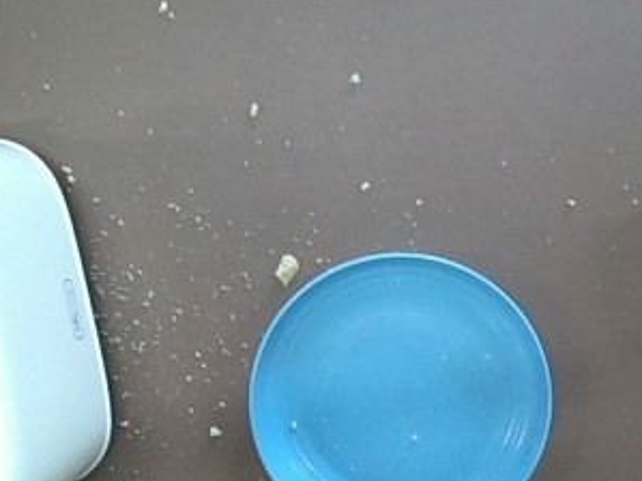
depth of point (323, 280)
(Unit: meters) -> 0.536 meters
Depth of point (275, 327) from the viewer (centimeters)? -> 53.7 centimeters
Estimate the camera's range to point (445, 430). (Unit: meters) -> 0.550 meters
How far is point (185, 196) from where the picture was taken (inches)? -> 22.2 inches
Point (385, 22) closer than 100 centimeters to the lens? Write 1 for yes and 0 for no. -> 1
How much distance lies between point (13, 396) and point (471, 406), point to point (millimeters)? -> 285 millimeters
